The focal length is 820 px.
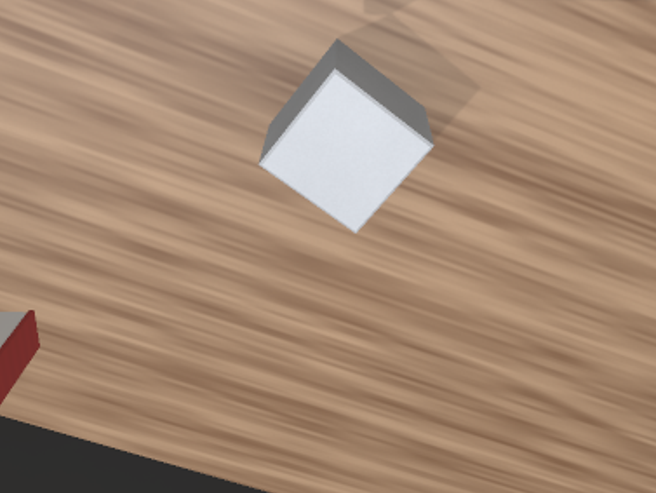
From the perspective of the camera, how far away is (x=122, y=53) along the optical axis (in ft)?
0.788

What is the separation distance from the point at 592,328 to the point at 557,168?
2.48 inches

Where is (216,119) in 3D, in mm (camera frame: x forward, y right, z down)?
(249, -34, -39)

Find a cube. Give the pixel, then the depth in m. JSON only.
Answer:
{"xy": [347, 138], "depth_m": 0.215}

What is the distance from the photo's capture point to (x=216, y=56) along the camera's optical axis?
240 millimetres

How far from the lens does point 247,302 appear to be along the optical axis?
0.279m

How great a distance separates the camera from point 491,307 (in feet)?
0.910

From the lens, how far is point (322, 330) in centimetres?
28.4

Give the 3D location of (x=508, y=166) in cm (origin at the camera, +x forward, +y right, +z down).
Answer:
(25.3, 5.7, -2.5)

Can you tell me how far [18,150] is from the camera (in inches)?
10.06

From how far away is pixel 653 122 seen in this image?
9.64 inches

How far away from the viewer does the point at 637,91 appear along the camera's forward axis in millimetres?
241
